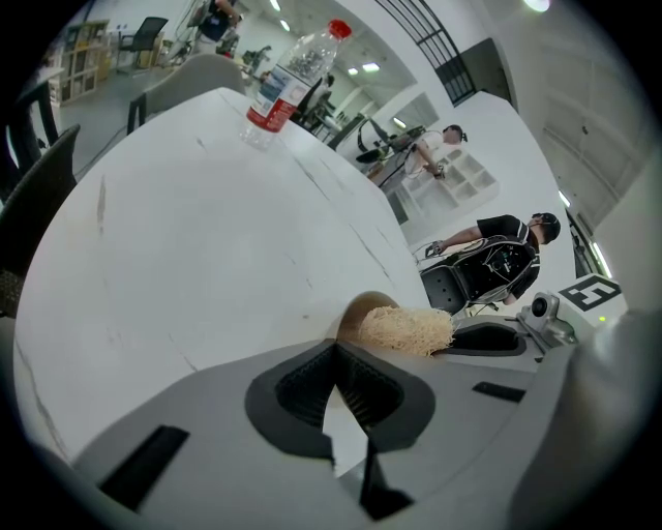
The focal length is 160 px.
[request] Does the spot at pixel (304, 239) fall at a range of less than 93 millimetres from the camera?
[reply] No.
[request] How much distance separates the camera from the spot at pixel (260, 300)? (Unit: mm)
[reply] 125 millimetres.
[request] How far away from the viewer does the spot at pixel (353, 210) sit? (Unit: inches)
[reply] 13.2 inches.
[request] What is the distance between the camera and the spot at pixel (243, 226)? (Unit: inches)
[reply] 5.6 inches.
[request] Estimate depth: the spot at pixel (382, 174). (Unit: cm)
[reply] 191.5 centimetres.
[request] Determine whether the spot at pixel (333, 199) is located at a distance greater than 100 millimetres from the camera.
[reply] Yes.
